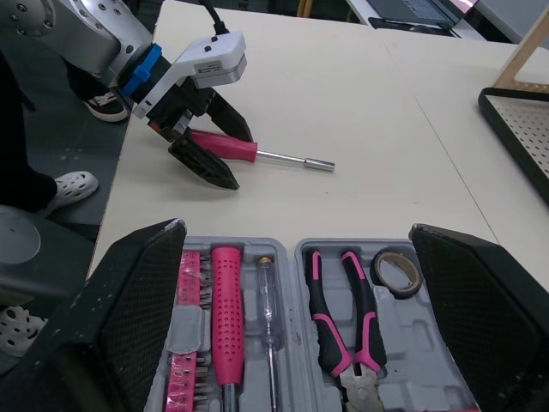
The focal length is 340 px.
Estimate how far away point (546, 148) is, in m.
0.435
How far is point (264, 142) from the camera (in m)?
0.386
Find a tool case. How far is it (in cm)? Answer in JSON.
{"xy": [466, 339], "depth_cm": 7.4}
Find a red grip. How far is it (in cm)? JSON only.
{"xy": [227, 330], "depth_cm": 23.1}
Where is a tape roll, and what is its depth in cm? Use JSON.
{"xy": [391, 257], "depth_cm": 29.6}
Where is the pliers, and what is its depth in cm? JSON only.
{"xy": [358, 386], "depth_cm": 22.3}
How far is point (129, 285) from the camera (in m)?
0.064
